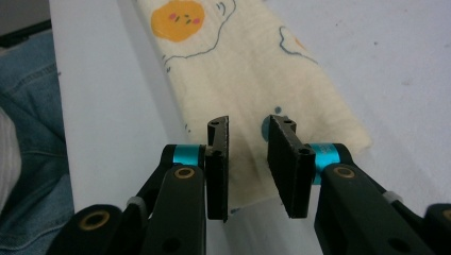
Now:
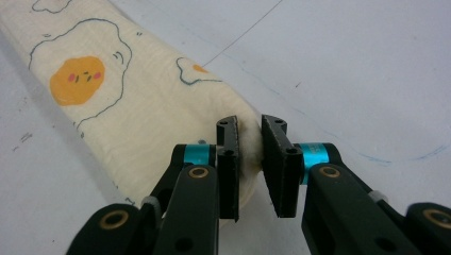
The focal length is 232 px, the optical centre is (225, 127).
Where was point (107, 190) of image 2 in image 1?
[364, 49]
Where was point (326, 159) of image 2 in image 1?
on the gripper
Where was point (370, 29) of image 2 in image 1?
out of view
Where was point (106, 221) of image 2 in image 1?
on the gripper
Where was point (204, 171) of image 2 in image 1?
on the gripper
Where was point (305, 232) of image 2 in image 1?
on the gripper
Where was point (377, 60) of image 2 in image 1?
out of view
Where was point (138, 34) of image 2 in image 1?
out of view
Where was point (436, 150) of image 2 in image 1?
out of view
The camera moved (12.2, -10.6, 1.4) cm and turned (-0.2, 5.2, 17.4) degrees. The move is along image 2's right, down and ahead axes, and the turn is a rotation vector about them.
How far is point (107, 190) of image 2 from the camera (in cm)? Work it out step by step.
Match in image 1: (364, 49)
Lens distortion: small
Without the rotation = (364, 49) rotated by (0.2, -5.2, -17.4) degrees = (309, 18)
Shift in x = 309 − 107 = 202 px
Pixels from centre = 309 − 225 = 84 px
Depth = (focal length × move right − pixels from centre × move ahead) ÷ shift = (232 × 12.2 − 84 × 1.4) ÷ 202 = (2830.4 − 117.6) ÷ 202 = 2712.8 ÷ 202 = 13.4 cm
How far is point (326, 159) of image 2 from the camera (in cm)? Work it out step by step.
Match in image 1: it moves with the camera, so can't triangulate
Depth ≈ 7.7 cm
